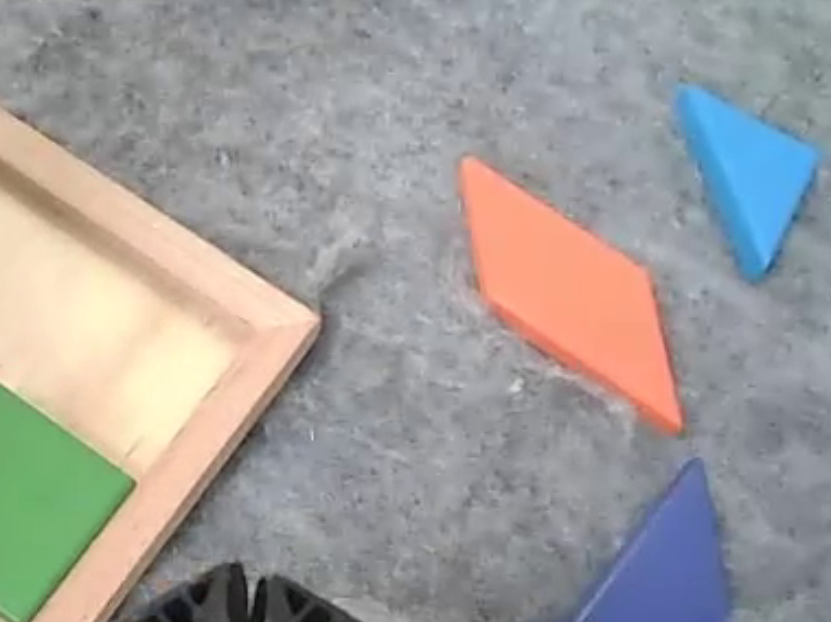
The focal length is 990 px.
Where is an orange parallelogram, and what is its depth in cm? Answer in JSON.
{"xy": [568, 294], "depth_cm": 20.9}
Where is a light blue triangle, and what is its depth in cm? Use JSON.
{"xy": [750, 176], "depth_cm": 21.8}
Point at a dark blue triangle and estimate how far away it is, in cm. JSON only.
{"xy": [663, 596], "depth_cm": 19.1}
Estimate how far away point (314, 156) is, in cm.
22.5
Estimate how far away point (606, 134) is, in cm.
22.8
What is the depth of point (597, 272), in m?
0.210
